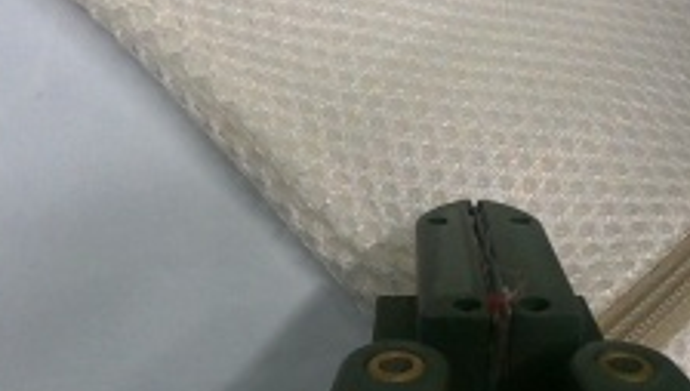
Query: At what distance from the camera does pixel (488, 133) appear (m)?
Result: About 0.119 meters.
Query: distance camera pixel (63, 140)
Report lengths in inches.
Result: About 4.7 inches.
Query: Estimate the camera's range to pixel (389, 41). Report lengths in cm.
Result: About 12.7 centimeters.
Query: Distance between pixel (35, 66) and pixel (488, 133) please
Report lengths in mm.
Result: About 80 millimeters.
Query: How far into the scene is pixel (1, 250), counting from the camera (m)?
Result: About 0.110 meters.
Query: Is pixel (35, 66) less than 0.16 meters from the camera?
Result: Yes.
